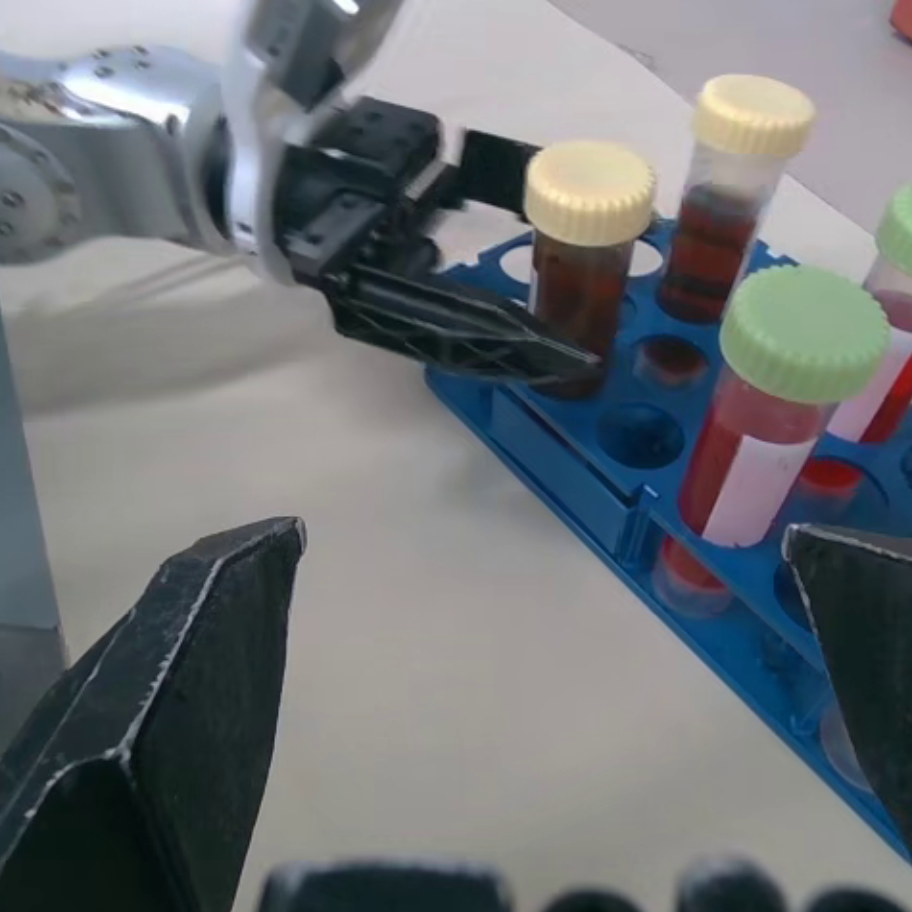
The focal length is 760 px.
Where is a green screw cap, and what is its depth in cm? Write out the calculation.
Pixel: (801, 335)
Opposite edges: (729, 303), (876, 366)
Span in the image = sqrt((876 - 729)**2 + (366 - 303)**2) = 160 px
Physical span ~ 3.4 cm
Depth = focal length * physical span / span in the image = 760 * 3.4 / 160 = 16.1 cm
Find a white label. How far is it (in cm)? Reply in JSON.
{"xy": [763, 471], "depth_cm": 19.0}
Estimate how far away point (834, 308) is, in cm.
16.8
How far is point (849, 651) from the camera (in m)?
0.088
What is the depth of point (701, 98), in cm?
22.5
